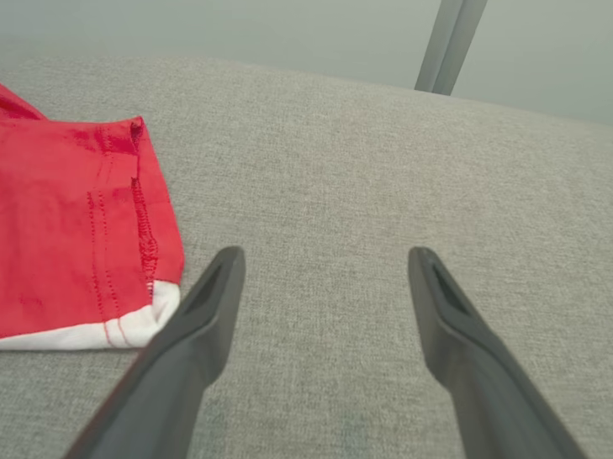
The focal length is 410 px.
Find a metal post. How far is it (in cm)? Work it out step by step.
Location: (456, 23)
Edges: (437, 11), (477, 25)
Size in pixels = √((477 − 437)² + (25 − 11)²) = 42 px
Physical size ≈ 6.7 cm
Depth = focal length × physical size ÷ size in pixels = 410 × 6.7 ÷ 42 = 65.4 cm
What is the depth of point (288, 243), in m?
0.194
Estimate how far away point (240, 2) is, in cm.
60.5
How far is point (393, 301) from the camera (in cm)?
17.9
